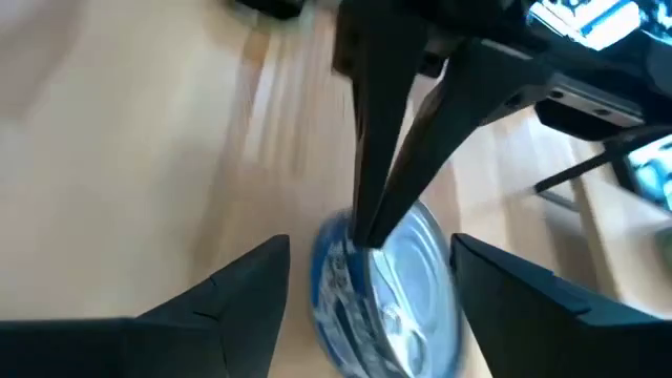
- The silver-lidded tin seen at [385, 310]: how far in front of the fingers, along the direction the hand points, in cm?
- 0.7 cm
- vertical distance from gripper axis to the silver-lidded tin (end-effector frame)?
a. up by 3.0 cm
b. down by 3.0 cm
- b
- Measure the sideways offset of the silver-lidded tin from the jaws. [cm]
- right by 0.5 cm
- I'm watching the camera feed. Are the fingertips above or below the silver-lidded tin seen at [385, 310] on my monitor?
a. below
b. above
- b
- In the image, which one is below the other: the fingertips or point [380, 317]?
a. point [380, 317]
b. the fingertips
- a
